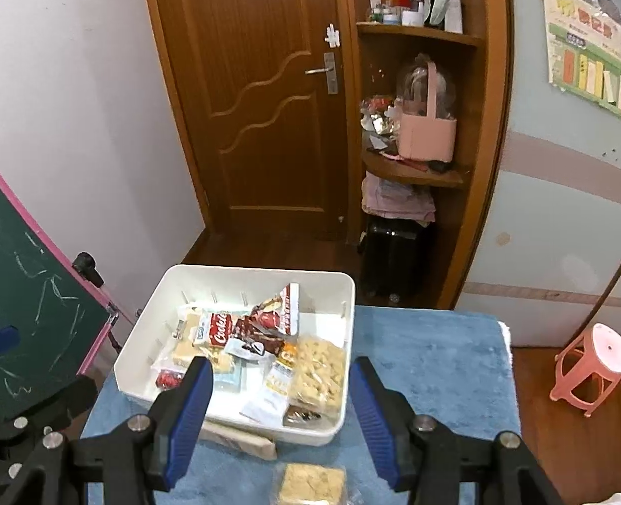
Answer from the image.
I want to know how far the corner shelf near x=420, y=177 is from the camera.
~827 millimetres
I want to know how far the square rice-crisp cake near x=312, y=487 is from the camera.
~272 millimetres
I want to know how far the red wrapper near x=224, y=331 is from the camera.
~443 millimetres
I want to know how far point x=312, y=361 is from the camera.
~362 millimetres
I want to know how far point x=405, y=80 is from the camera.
~811 millimetres
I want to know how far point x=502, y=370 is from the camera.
~398 millimetres
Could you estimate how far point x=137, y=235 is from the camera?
~1199 millimetres
